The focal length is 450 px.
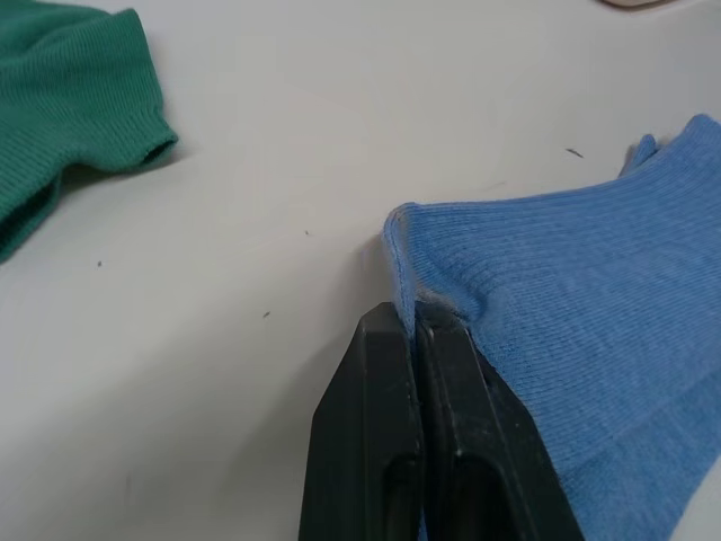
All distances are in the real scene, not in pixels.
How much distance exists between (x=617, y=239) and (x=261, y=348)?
0.11m

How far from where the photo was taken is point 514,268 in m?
0.11

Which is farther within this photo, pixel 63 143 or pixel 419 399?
pixel 63 143

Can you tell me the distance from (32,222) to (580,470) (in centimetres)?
15.4

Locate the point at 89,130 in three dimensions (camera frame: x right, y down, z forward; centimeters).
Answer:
(-8.5, -4.4, 13.6)

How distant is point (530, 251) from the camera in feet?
0.38

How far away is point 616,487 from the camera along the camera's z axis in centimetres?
9.5

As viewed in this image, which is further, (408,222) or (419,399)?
(408,222)

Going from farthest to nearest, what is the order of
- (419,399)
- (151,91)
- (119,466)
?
(151,91) → (119,466) → (419,399)

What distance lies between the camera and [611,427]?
0.10m

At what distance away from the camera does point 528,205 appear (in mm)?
128

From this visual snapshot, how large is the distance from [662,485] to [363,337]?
0.271ft

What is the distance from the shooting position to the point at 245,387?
0.380 ft

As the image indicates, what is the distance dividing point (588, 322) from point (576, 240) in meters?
0.03

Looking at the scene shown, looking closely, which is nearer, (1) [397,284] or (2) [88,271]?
(1) [397,284]

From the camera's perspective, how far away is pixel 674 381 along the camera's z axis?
4.35 inches

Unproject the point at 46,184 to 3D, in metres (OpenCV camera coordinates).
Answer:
(-0.089, -0.024, 0.124)

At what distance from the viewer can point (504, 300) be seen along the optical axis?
104 millimetres

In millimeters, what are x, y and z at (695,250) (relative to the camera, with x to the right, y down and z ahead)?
(106, -6, 139)

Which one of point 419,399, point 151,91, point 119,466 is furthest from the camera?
point 151,91

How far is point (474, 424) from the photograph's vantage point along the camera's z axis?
0.198 ft

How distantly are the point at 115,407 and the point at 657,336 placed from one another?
139 millimetres

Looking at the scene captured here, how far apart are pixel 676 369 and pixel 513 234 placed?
53 mm
